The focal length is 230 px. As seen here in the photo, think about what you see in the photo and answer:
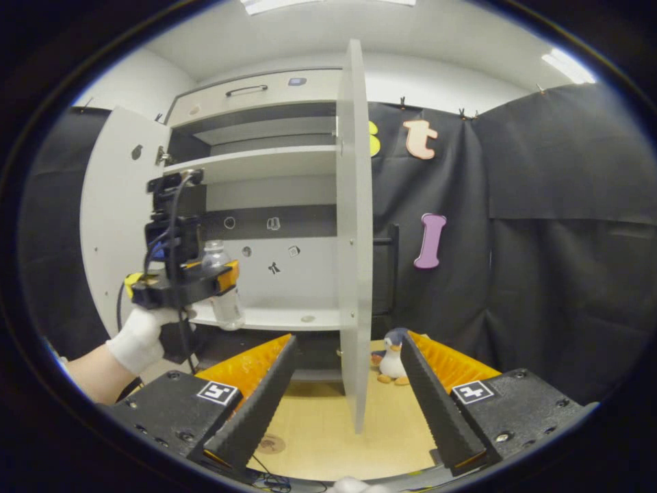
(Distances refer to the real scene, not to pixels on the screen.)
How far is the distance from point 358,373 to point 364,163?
28.8 cm

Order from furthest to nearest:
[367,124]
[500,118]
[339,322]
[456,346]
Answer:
[456,346]
[500,118]
[339,322]
[367,124]

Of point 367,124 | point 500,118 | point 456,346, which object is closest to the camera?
point 367,124

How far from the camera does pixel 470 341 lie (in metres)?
0.96

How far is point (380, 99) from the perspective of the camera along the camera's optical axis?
924mm

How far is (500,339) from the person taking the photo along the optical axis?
78.7 centimetres

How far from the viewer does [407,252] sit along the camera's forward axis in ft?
3.25

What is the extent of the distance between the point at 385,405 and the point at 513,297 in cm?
81.8

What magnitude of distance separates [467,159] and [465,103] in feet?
1.79

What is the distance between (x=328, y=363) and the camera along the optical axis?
1.984 feet

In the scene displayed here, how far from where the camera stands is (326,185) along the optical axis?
0.71m

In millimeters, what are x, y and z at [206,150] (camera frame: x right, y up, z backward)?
(-453, 395, -637)

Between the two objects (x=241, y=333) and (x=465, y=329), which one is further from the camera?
(x=465, y=329)

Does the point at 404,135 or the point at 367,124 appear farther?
the point at 404,135

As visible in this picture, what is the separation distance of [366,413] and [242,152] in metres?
0.89

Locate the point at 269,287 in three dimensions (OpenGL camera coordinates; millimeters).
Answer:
(-209, -165, -746)

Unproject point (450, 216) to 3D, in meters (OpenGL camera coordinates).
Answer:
(0.603, 0.176, -0.959)

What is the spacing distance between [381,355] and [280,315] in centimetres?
41.8

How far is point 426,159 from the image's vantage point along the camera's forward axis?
0.96m

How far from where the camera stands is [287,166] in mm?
565

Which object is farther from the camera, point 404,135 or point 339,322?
point 404,135

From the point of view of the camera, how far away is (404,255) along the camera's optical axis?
99.3 cm

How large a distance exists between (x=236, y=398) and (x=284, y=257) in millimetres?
684
